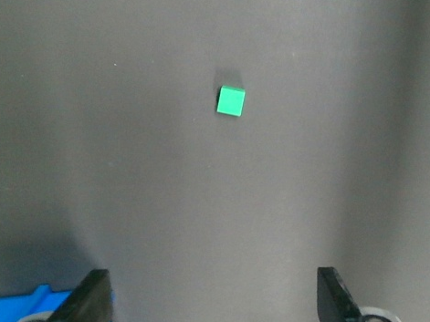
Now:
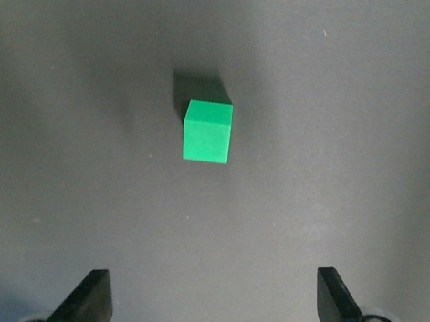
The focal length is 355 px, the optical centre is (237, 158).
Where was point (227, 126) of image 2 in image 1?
[243, 93]
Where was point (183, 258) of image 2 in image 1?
[201, 202]
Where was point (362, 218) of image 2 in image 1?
[318, 173]
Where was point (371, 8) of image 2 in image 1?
[314, 43]
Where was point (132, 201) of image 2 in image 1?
[177, 152]
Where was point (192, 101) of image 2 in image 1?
[223, 86]
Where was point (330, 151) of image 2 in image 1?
[297, 122]
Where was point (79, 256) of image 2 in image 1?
[130, 198]
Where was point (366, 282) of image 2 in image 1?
[324, 230]
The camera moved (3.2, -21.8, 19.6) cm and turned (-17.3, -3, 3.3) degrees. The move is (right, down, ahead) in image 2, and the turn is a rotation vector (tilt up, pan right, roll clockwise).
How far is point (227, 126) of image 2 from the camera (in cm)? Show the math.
Same point in image 1: (243, 93)
Lens distortion: small
With the camera's turn undone = (243, 93) rotated by (17.3, 3, -3.3) degrees = (256, -29)
Disparity in y = -29 - 126 = -155 px
Pixels from centre = -29 - 158 = -187 px
Depth = (focal length × move down - pixels from centre × move ahead) / disparity = (355 × (-21.8) - (-187) × 19.6) / (-155) = (-7739 - (-3665.2)) / (-155) = -4073.8 / (-155) = 26.3 cm
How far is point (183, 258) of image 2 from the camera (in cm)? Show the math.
Same point in image 1: (201, 202)
Lens distortion: small
With the camera's turn undone = (201, 202) rotated by (17.3, 3, -3.3) degrees = (219, 95)
Disparity in y = 95 - 258 = -163 px
Pixels from centre = 95 - 158 = -63 px
Depth = (focal length × move down - pixels from centre × move ahead) / disparity = (355 × (-21.8) - (-63) × 19.6) / (-163) = (-7739 - (-1234.8)) / (-163) = -6504.2 / (-163) = 39.9 cm
